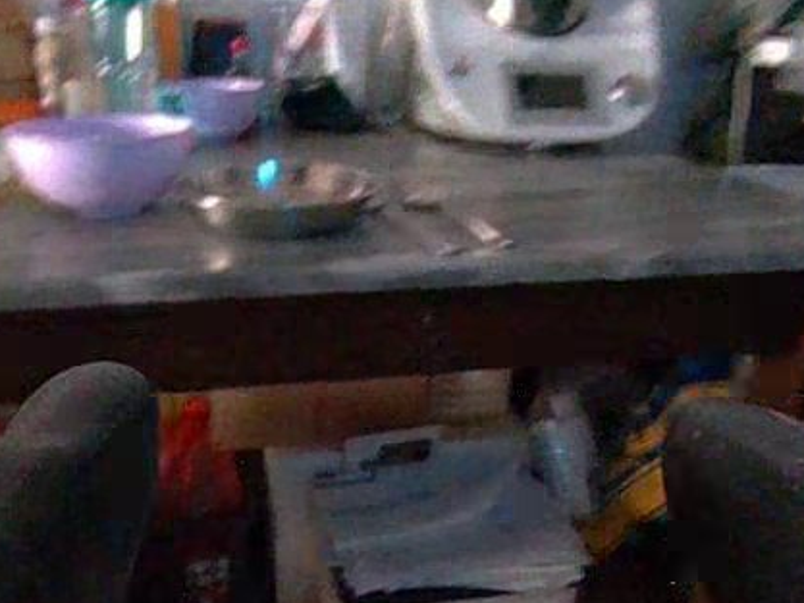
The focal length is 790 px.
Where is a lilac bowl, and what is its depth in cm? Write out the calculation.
Location: (95, 164)
Edge pixels: (16, 166), (184, 166)
Span in pixels = 184 - 16 = 168 px
Real span: about 12.4 cm
Depth = focal length * real span / span in pixels = 790 * 12.4 / 168 = 58.3 cm
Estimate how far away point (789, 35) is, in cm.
100.8
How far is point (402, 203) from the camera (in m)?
0.659
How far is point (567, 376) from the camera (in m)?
1.253
